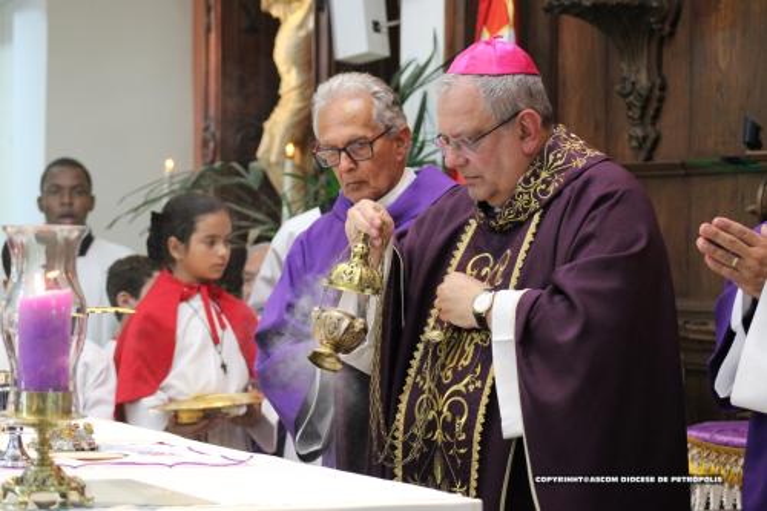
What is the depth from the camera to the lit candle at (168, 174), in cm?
792.2
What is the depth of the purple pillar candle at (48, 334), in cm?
229.1
